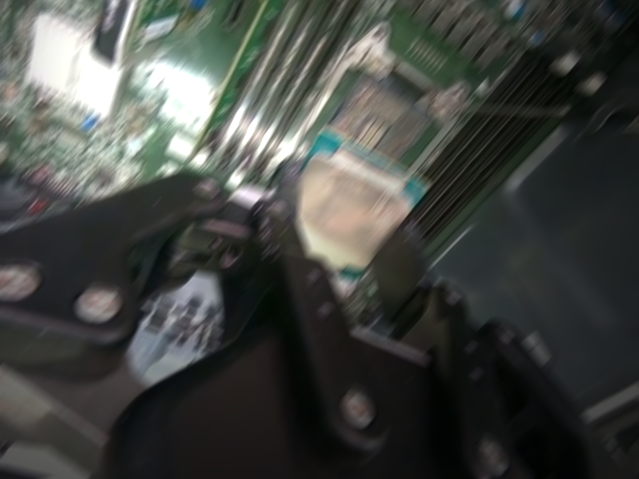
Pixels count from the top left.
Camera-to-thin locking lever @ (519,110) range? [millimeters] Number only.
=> 226
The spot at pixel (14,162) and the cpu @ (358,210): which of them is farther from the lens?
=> spot at pixel (14,162)
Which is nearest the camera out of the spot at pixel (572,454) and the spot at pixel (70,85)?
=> spot at pixel (572,454)
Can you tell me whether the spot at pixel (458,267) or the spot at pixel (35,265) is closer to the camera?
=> spot at pixel (35,265)
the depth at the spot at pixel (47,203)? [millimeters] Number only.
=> 262
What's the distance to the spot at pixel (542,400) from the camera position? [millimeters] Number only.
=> 94
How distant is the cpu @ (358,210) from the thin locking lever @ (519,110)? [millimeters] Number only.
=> 144
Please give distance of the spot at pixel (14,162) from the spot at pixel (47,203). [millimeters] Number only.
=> 31
